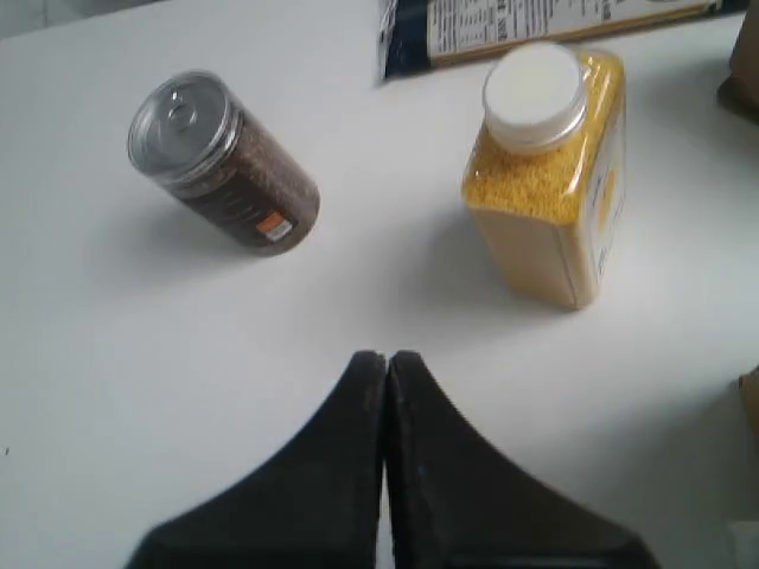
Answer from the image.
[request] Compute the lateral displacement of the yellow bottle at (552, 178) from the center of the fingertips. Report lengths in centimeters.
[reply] 7.5 right
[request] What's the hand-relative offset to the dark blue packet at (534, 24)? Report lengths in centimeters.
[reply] 11.4 right, 8.5 up, 35.1 forward
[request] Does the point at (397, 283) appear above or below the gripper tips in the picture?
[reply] above
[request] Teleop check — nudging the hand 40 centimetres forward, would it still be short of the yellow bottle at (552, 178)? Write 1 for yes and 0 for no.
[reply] 0
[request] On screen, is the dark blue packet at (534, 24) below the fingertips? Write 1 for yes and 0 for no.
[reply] 0
